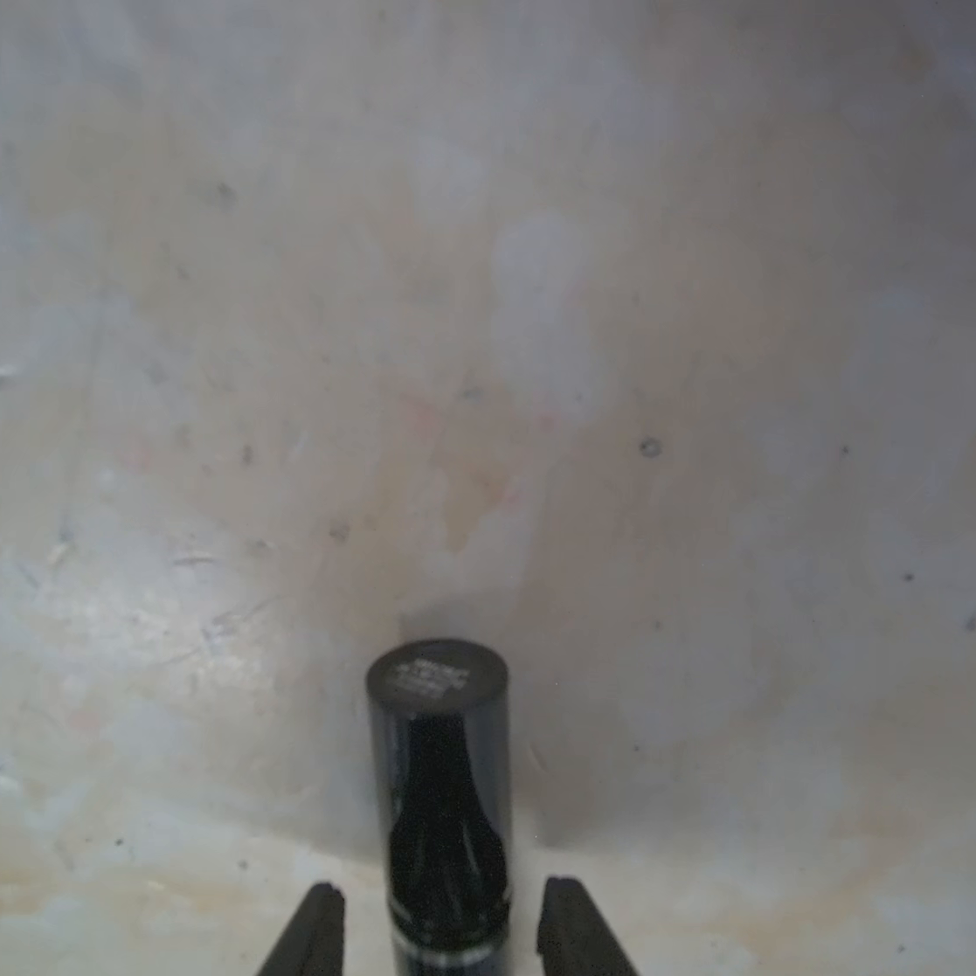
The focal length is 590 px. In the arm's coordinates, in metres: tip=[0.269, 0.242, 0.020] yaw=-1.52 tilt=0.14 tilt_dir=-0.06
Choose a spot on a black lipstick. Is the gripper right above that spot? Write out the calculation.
Black lipstick: pixel (440, 799)
Spot straight below the gripper: (444, 895)
Gap right in the image ≈ -0.001 m
Gap up in the image ≈ 0.025 m
Image right, in the arm's axes = (cos(yaw), sin(yaw)) = (cos(-1.52), sin(-1.52)) = (0.051, -0.999)
Image up, in the arm's axes = (-sin(yaw), cos(yaw)) = (0.999, 0.051)
Move = gap right × image right + gap up × image up = -0.001 × (0.051, -0.999) + 0.025 × (0.999, 0.051) = (0.025, 0.002) m
New position = tip + move = (0.269, 0.242) + (0.025, 0.002) = (0.294, 0.244) m
Distance to move = √(0.025² + 0.002²) = 0.025 m
Lined up (within 0.02 m)? 0.025 ≥ 0.02, so no
